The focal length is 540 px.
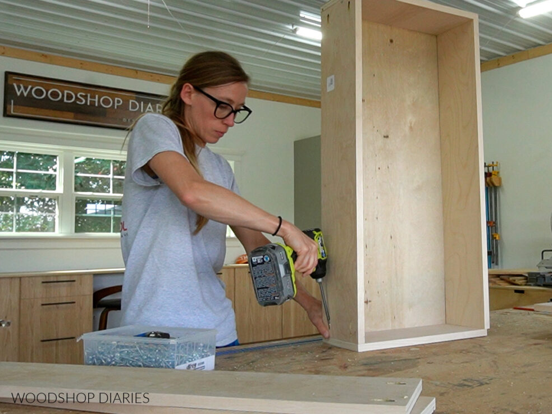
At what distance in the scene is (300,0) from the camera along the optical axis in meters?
3.93

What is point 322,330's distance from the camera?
1656 millimetres

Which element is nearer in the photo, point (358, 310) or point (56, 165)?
point (358, 310)

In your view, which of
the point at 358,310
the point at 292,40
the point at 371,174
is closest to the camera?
the point at 358,310

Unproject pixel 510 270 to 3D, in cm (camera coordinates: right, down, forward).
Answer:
(175, 47, 403)

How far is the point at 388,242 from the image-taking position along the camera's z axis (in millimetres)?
1867

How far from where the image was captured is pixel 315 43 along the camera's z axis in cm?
483

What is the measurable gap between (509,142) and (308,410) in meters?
5.16

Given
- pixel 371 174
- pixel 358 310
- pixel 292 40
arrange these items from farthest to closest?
pixel 292 40 → pixel 371 174 → pixel 358 310

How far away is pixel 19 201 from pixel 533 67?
5.00 metres

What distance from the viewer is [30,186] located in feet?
16.3

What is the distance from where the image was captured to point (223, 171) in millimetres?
1682

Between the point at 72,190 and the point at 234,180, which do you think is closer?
the point at 234,180

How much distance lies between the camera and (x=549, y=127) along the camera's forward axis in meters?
5.04

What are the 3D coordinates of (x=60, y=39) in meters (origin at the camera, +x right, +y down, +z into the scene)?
(-1.84, -1.43, 4.61)

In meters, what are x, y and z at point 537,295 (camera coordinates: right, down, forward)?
(1.66, 0.56, 3.43)

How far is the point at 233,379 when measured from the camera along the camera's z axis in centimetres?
101

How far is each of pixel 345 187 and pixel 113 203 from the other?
424 cm

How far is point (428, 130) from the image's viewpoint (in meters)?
1.99

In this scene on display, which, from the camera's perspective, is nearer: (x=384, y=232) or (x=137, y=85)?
(x=384, y=232)

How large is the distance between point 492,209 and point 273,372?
4.79 metres

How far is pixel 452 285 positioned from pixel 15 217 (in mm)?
4204

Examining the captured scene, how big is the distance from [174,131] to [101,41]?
371 centimetres
